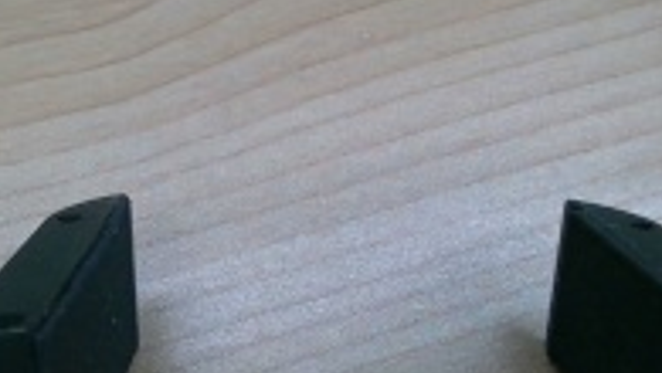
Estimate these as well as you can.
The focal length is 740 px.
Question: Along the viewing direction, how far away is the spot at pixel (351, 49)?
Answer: 13.8 cm

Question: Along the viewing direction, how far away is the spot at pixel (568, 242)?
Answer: 9.1 cm

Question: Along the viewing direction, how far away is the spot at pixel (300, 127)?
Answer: 12.8 cm

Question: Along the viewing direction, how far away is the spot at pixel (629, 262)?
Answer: 7.9 cm

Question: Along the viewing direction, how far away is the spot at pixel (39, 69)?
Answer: 13.1 cm

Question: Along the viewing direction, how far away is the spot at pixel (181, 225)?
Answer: 11.7 cm

